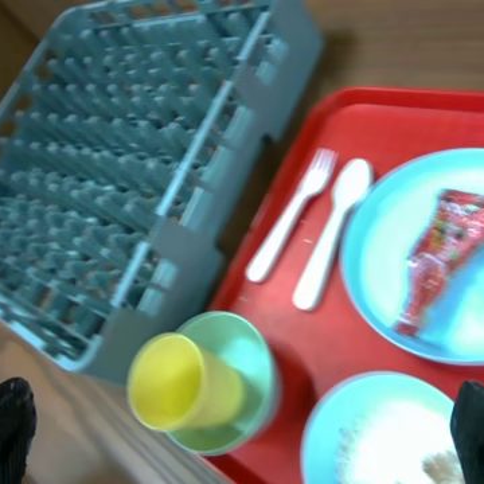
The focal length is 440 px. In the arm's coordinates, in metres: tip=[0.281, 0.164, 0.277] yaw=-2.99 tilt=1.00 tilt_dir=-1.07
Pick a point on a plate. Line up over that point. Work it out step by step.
Plate: at (464, 338)
Going straight down, the gripper lands at: (422, 450)
Error right in the picture ≈ 0.042 m
Error up in the picture ≈ 0.078 m
Picture right, in the arm's axes = (cos(yaw), sin(yaw)) = (cos(-2.99), sin(-2.99)) = (-0.989, -0.151)
Picture up, in the arm's axes = (-sin(yaw), cos(yaw)) = (0.151, -0.989)
Move = error right × picture right + error up × picture up = 0.042 × (-0.989, -0.151) + 0.078 × (0.151, -0.989) = (-0.030, -0.083) m
Target = tip + move = (0.281, 0.164) + (-0.030, -0.083) = (0.251, 0.081) m
Distance to move = √((-0.030)² + (-0.083)²) = 0.088 m
Lined up to begin with (within 0.02 m)? 0.088 ≥ 0.02, so no
